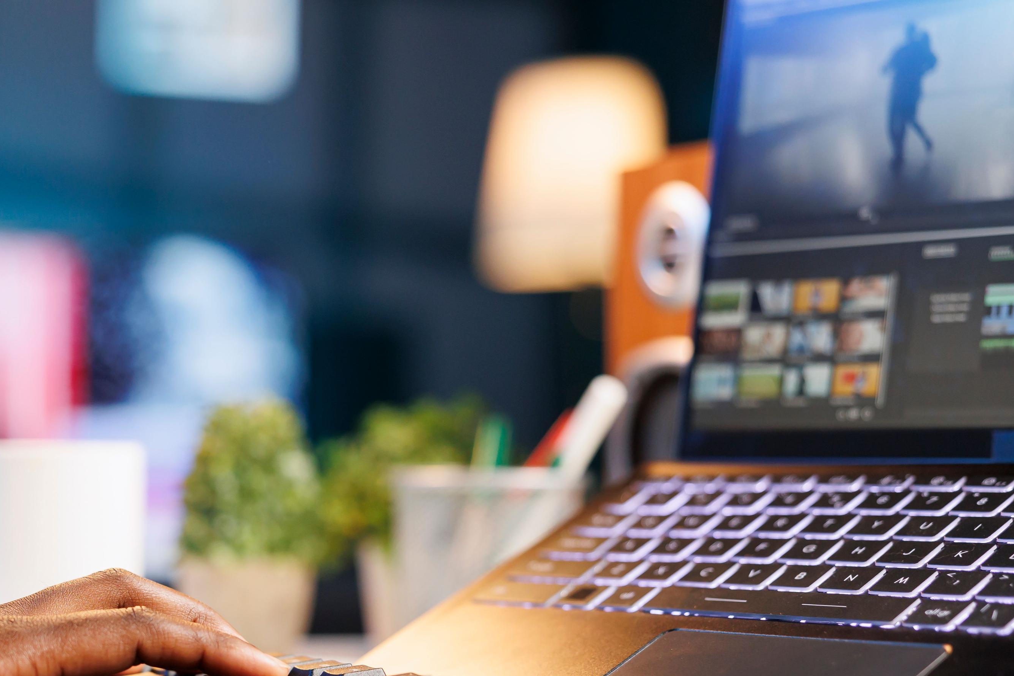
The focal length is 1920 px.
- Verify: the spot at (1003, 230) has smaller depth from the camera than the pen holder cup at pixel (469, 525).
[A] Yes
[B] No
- [A]
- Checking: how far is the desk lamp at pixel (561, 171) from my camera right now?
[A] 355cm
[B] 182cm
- [B]
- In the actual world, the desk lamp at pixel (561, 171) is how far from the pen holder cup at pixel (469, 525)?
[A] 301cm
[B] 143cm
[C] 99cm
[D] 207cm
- [C]
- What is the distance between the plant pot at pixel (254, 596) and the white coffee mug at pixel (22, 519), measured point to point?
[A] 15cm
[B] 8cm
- [A]
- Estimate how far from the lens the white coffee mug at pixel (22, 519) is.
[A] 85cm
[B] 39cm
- [A]
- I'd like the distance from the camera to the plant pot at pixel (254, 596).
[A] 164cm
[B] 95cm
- [B]
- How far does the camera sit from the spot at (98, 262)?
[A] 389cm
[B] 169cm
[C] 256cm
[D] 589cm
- [C]
